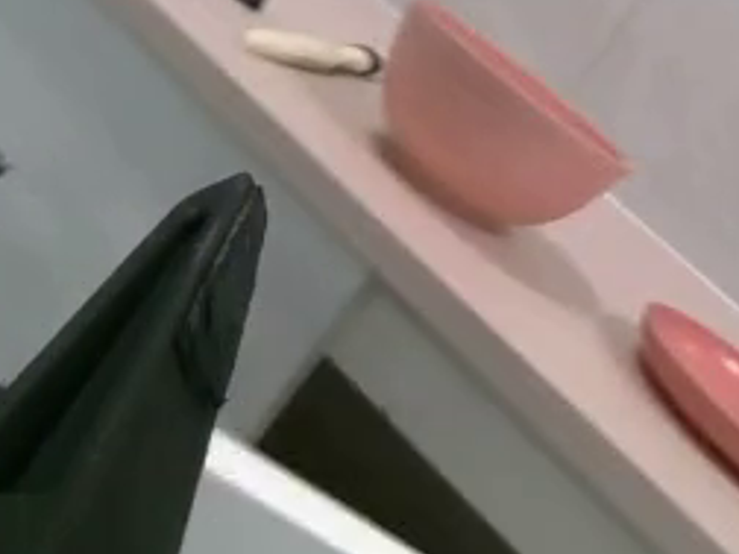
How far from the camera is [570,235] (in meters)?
0.633

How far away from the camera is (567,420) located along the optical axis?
0.345m

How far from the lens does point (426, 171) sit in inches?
18.55

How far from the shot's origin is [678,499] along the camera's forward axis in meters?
0.328

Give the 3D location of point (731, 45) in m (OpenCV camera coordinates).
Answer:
(0.351, -0.228, 0.889)

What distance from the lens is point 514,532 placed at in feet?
1.201

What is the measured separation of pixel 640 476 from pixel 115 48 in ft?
1.018

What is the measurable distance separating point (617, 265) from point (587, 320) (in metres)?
0.201

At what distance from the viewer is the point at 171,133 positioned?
1.495 ft

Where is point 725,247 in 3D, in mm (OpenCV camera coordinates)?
(344, -27, 894)

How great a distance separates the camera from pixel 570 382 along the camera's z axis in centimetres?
36.4

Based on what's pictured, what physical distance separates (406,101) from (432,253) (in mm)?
104

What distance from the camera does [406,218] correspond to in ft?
1.352

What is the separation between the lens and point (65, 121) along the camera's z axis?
491mm

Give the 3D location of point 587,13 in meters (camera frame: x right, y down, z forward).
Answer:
(0.224, -0.276, 0.971)

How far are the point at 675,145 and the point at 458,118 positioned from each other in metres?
0.548

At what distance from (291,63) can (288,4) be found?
0.185 meters
